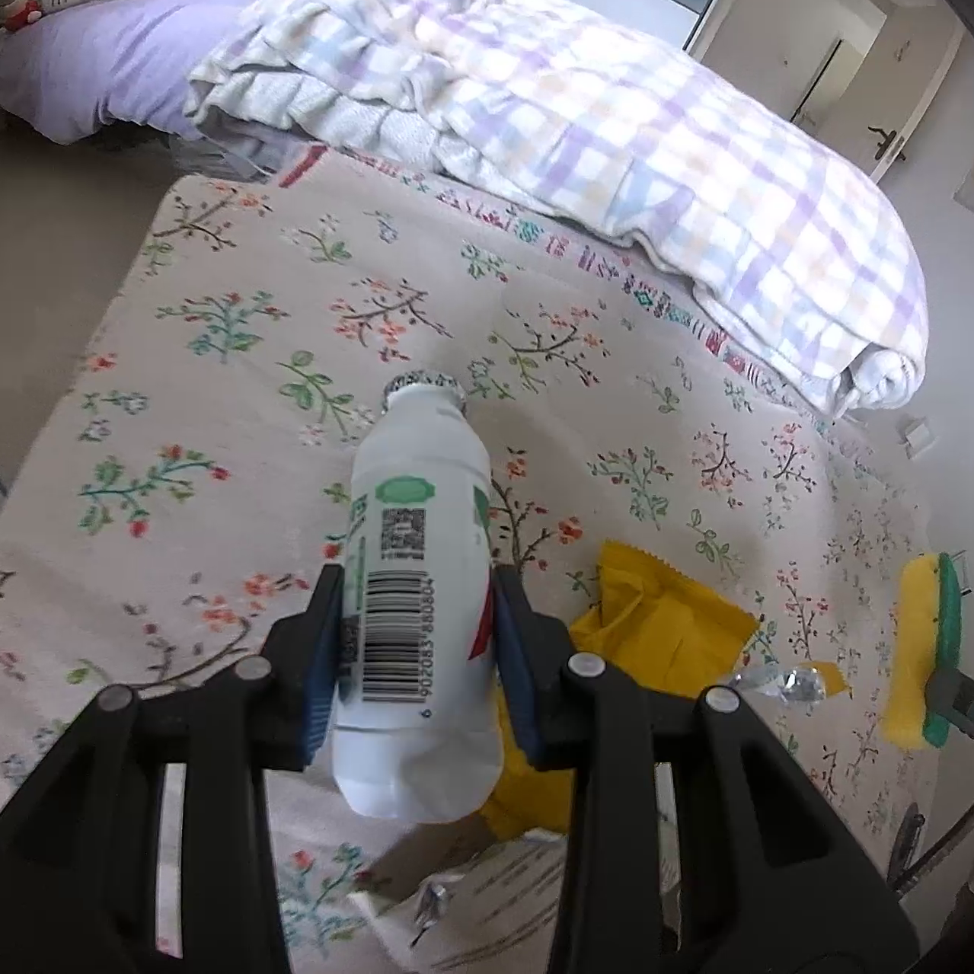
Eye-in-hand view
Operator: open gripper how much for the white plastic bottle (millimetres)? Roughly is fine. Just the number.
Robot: 33
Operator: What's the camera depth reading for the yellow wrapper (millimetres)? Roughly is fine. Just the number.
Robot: 138
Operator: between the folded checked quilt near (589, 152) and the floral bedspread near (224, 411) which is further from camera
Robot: folded checked quilt
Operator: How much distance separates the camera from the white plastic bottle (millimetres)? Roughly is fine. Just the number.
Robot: 97
